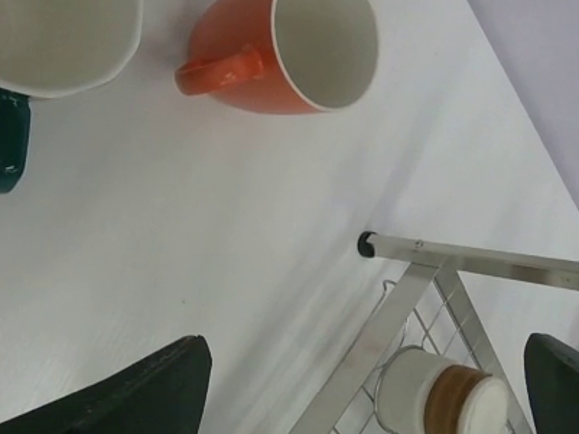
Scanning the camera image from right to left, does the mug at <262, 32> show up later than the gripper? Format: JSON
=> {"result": "yes"}
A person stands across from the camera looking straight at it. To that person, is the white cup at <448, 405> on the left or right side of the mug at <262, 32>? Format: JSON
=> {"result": "left"}
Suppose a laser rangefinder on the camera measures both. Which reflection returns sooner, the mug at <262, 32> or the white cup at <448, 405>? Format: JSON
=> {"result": "the mug"}
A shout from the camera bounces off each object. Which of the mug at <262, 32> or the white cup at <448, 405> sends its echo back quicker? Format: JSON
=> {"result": "the mug"}
